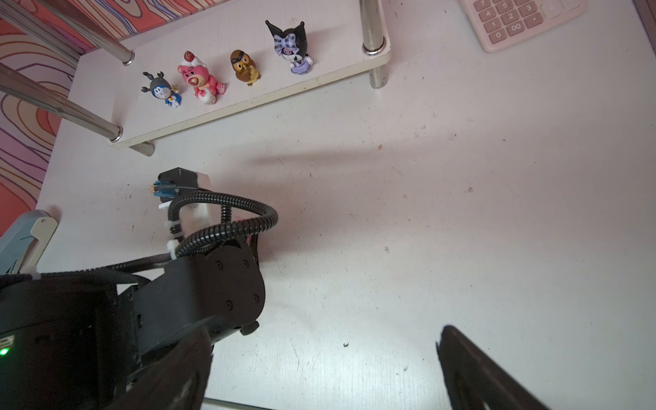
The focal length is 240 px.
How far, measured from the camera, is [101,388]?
0.147 m

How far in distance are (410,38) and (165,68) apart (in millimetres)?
430

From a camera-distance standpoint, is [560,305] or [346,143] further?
[346,143]

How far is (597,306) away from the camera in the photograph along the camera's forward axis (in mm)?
255

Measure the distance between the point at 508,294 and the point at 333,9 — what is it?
42.0 centimetres

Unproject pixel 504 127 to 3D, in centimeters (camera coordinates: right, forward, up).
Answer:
(22.9, 31.9, 9.4)

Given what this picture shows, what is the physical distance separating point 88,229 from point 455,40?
0.745m

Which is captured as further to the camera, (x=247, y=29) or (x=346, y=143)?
(x=247, y=29)

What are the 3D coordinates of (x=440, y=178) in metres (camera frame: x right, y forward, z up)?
(0.149, 0.326, 0.034)

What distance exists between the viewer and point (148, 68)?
445mm

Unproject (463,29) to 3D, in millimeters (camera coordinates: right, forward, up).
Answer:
(203, 366, 246)

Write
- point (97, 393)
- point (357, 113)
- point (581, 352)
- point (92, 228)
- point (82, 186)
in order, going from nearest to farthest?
1. point (97, 393)
2. point (581, 352)
3. point (357, 113)
4. point (92, 228)
5. point (82, 186)

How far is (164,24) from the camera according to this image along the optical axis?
616mm

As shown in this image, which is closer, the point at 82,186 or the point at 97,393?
the point at 97,393

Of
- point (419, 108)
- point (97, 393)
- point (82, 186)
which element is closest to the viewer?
point (97, 393)

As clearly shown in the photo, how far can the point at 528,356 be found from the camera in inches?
10.25

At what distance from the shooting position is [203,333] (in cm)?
9.0

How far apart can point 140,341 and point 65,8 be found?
53.2cm

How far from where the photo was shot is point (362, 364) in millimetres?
299

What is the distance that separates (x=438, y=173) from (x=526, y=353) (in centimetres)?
20.6

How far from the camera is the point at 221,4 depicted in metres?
0.545

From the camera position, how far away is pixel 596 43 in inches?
12.28

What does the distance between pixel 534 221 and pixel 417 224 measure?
0.418 ft
